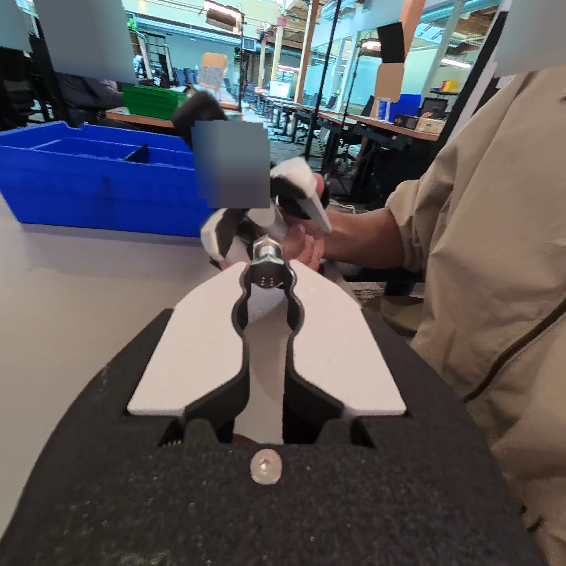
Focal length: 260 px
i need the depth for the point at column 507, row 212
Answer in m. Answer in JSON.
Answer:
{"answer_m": 0.262}
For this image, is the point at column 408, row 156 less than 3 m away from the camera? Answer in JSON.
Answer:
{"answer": true}
